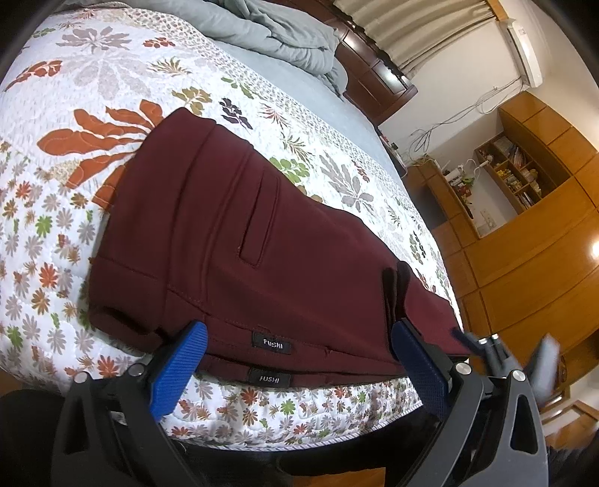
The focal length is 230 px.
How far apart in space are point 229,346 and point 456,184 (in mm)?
2906

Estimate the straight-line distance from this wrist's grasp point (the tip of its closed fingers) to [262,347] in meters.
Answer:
0.03

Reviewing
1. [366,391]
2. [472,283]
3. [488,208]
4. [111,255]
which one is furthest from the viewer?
[488,208]

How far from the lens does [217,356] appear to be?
0.12m

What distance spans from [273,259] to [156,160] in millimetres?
114

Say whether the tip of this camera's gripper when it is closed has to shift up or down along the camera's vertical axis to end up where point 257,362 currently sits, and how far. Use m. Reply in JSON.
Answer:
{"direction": "down", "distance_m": 0.032}

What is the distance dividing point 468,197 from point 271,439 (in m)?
2.92

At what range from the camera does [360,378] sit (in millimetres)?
197

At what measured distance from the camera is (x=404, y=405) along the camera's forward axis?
26.0cm

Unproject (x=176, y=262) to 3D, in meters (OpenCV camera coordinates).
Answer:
(-0.067, 0.005, 0.112)

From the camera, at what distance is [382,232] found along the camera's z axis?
0.44m

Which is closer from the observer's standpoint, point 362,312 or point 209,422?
point 209,422

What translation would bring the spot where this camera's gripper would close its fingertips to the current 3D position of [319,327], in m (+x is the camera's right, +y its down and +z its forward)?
(0.017, 0.024, 0.047)

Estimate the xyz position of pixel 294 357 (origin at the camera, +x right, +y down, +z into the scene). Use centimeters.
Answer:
(-0.4, 7.2, 14.8)

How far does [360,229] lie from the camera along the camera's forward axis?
30.9cm

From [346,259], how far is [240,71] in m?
0.55

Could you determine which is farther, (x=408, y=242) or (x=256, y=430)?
(x=408, y=242)

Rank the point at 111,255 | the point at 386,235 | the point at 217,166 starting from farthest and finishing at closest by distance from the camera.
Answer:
the point at 386,235, the point at 217,166, the point at 111,255

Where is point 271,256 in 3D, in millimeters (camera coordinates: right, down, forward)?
(-21, 1, 177)

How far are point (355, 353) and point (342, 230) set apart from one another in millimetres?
144

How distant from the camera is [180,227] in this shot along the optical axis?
0.12 meters

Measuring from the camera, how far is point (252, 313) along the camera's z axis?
0.14m

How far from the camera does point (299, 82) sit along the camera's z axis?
74.0cm

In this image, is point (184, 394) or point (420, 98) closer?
point (184, 394)

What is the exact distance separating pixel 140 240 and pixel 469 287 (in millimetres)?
1858

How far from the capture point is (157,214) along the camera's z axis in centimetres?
10.9

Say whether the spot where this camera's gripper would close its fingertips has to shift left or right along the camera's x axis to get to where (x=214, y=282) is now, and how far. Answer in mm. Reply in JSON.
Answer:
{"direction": "left", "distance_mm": 51}
